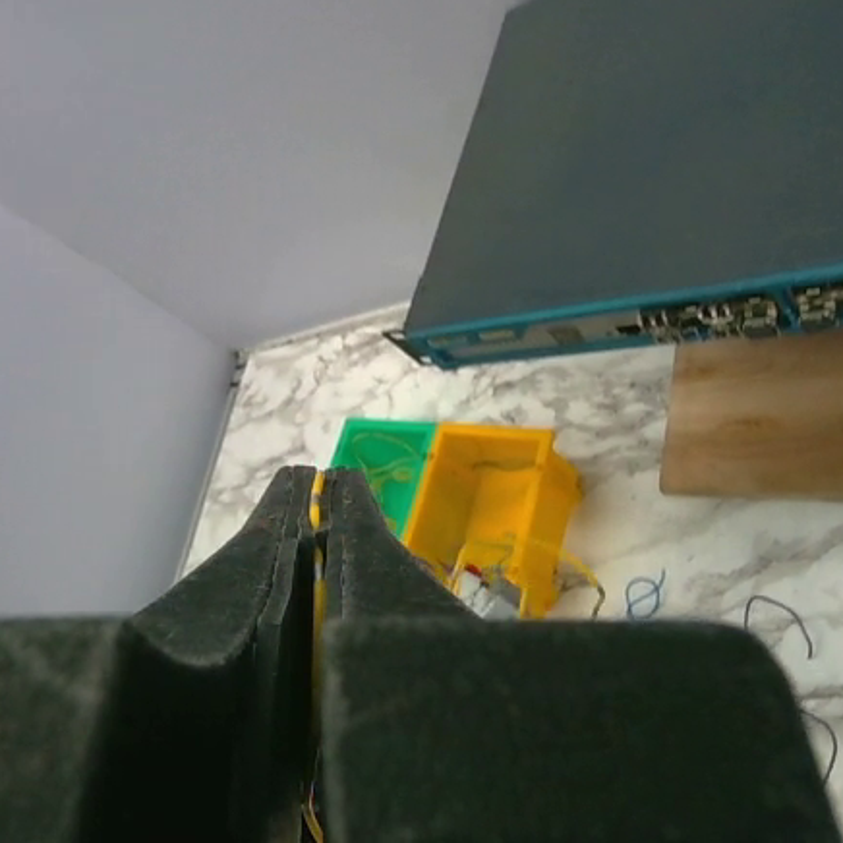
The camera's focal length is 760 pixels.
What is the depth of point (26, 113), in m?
0.787
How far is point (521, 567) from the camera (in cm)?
59.5
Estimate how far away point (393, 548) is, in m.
0.098
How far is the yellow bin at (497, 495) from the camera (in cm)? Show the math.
Real size ≈ 13.2 cm
Opposite edges: (417, 494), (566, 530)
Size in pixels = √((566 − 417)² + (530 − 494)²) = 153 px
Depth = focal length × real size ÷ size in pixels = 760 × 13.2 ÷ 153 = 65.6 cm
